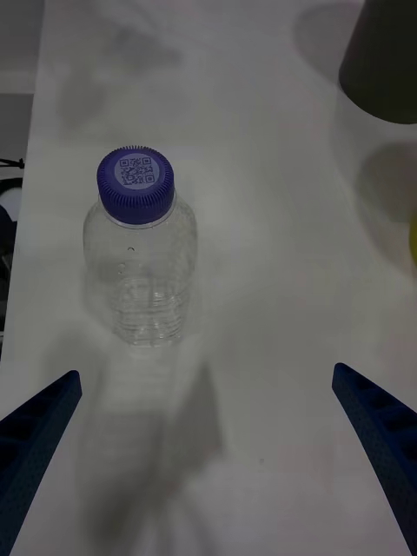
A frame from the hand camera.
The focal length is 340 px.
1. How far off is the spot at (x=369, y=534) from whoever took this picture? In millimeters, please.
About 275 mm.
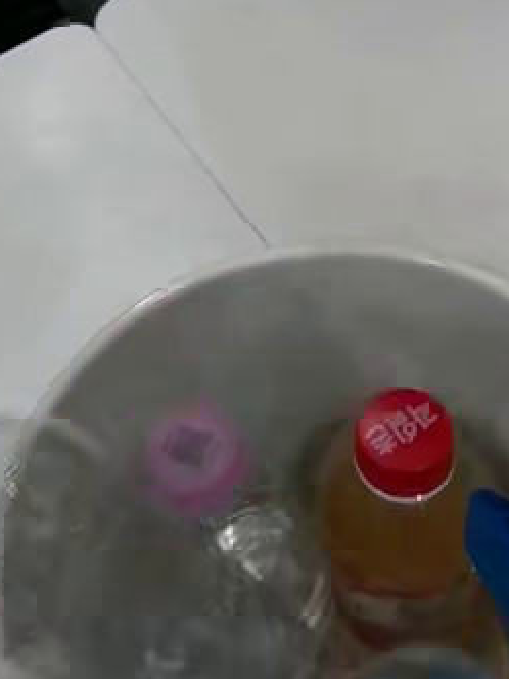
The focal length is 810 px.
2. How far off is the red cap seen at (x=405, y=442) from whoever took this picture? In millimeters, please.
About 264 mm.
